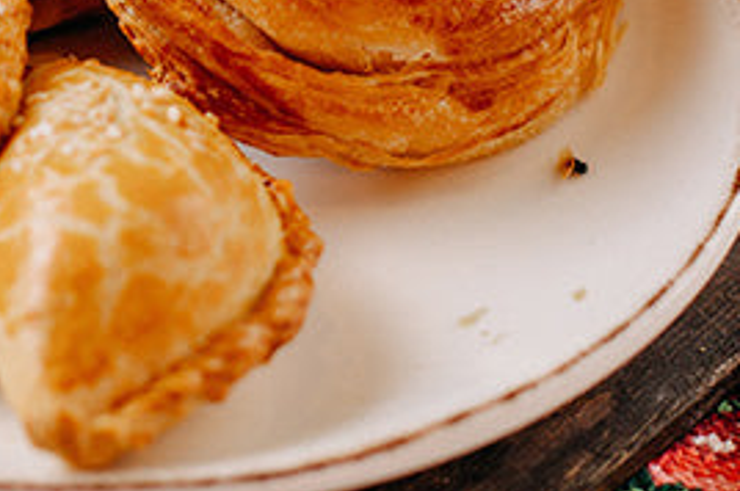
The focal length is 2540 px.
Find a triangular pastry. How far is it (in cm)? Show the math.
Location: (128, 260)
Edge pixels: (122, 70), (131, 448)
Size in the image = √((131 - 122)² + (448 - 70)²) = 378 px
True size ≈ 6.2 cm
Depth = focal length · true size / size in the image = 2540 · 6.2 / 378 = 41.7 cm
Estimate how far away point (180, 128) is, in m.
0.434
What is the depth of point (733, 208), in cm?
46.2
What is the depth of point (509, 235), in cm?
46.7
